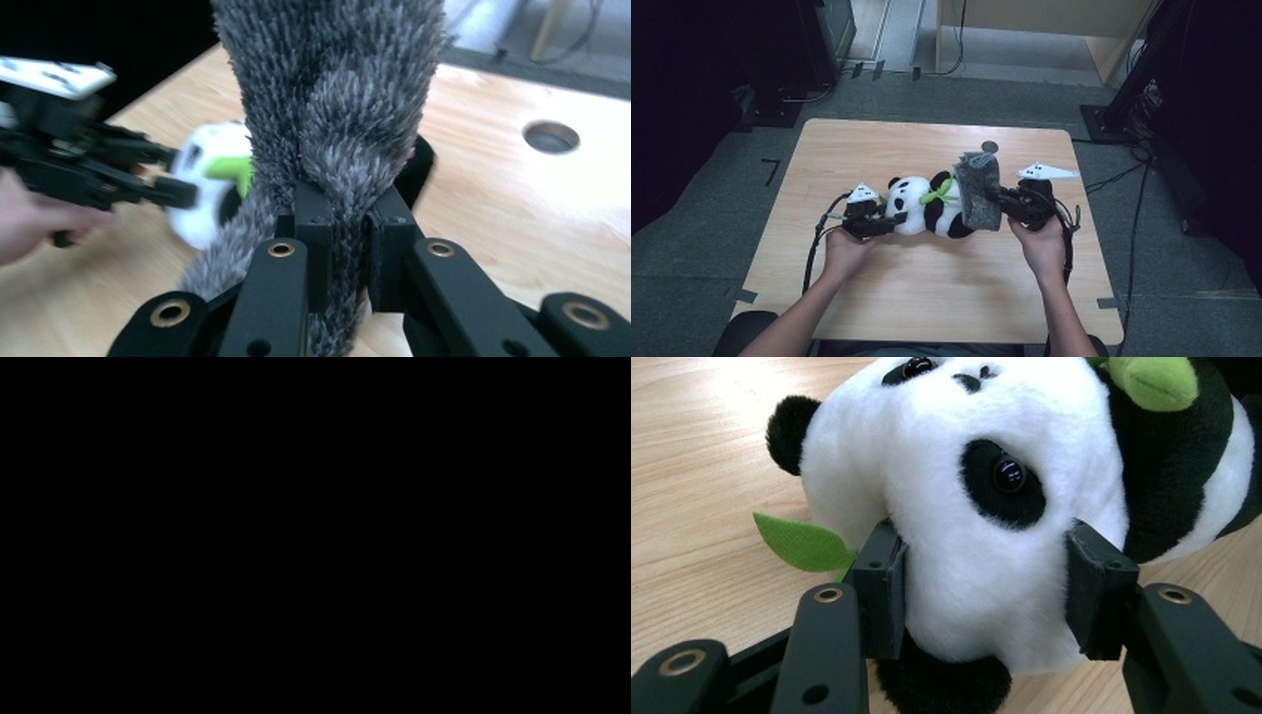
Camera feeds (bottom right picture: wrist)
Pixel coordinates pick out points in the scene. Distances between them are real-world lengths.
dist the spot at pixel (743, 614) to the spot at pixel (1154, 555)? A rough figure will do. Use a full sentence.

distance from the spot at pixel (743, 614) to the spot at pixel (1154, 555) is roughly 16 centimetres

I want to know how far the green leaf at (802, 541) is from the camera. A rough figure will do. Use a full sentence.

The image puts the green leaf at (802, 541) at a depth of 11 centimetres.

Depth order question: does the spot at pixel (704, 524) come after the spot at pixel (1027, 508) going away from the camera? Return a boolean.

True

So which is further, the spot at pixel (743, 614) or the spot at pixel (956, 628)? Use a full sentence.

Comparing how far the spot at pixel (743, 614) and the spot at pixel (956, 628) are from the camera, the farther is the spot at pixel (743, 614).

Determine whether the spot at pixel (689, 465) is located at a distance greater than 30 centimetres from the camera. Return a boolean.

False

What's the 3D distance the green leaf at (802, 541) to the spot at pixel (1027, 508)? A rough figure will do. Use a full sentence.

As the crow flies, the green leaf at (802, 541) to the spot at pixel (1027, 508) is 8 centimetres.

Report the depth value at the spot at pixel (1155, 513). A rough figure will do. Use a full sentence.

The z-distance from the camera to the spot at pixel (1155, 513) is 11 centimetres.

